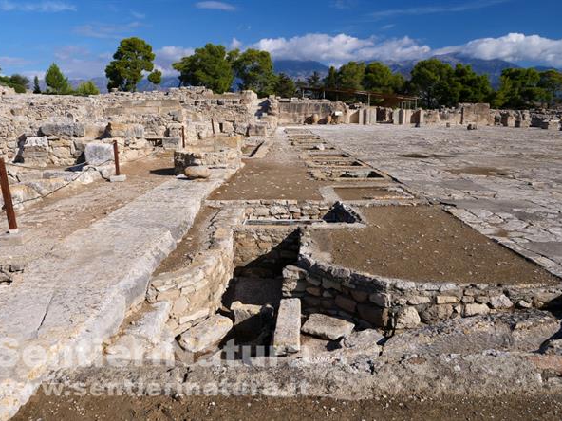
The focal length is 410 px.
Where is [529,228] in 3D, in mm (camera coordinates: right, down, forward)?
(4022, 300, 6664)

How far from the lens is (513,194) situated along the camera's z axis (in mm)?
9369

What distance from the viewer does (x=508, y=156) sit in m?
16.7

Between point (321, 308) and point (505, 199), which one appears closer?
point (321, 308)

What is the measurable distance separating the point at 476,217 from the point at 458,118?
3939 centimetres

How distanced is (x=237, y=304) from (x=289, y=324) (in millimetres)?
1196

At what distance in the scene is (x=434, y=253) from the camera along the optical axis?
221 inches

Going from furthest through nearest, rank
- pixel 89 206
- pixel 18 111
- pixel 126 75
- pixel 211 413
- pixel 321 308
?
pixel 126 75
pixel 18 111
pixel 89 206
pixel 321 308
pixel 211 413

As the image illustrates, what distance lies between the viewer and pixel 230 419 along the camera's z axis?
267cm

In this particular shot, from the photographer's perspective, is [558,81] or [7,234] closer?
[7,234]

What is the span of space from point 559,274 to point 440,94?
5934cm

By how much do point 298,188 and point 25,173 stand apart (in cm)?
680

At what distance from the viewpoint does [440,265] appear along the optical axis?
5.22 meters

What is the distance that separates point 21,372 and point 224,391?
1395mm

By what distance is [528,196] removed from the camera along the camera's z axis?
9.15 metres

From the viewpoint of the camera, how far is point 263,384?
9.67 feet

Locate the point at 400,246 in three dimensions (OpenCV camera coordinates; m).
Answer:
(1.72, 0.51, 5.93)

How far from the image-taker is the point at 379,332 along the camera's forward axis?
4.57 m

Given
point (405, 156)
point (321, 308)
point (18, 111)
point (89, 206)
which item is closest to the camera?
point (321, 308)

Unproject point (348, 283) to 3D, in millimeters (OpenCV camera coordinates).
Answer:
(816, 874, 4938)

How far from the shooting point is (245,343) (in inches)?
192

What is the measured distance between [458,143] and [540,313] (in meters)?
20.0

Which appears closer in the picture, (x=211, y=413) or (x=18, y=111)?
(x=211, y=413)
